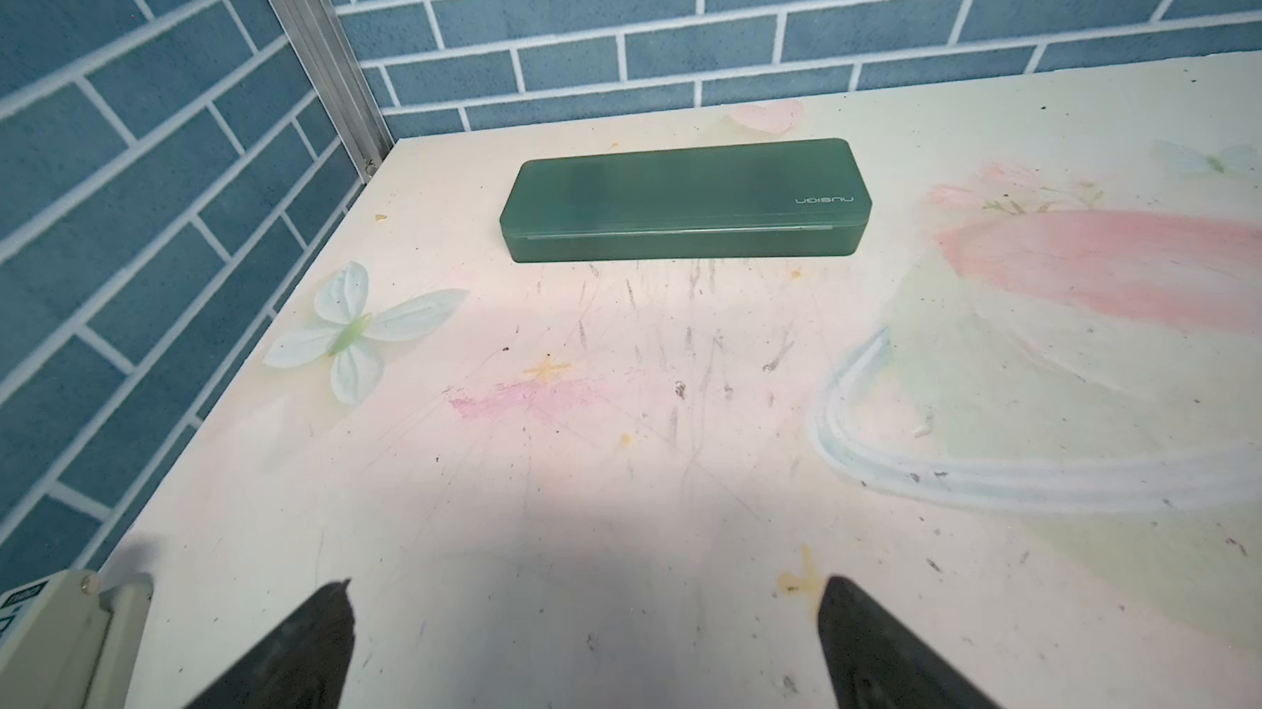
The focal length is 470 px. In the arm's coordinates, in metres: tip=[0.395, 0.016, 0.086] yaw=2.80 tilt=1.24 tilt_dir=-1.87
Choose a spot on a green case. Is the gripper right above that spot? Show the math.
Green case: pixel (742, 201)
Going straight down, the gripper lands at: (614, 671)
Gap right in the image ≈ 0.083 m
Gap up in the image ≈ 0.190 m
Image right, in the arm's axes = (cos(yaw), sin(yaw)) = (cos(2.80), sin(2.80)) = (-0.942, 0.335)
Image up, in the arm's axes = (-sin(yaw), cos(yaw)) = (-0.335, -0.942)
Move = gap right × image right + gap up × image up = 0.083 × (-0.942, 0.335) + 0.190 × (-0.335, -0.942) = (-0.142, -0.151) m
Goal = tip + move = (0.395, 0.016) + (-0.142, -0.151) = (0.253, -0.135) m
Distance to move = √((-0.142)² + (-0.151)²) = 0.207 m
Lined up (within 0.02 m)? 0.207 ≥ 0.02, so no
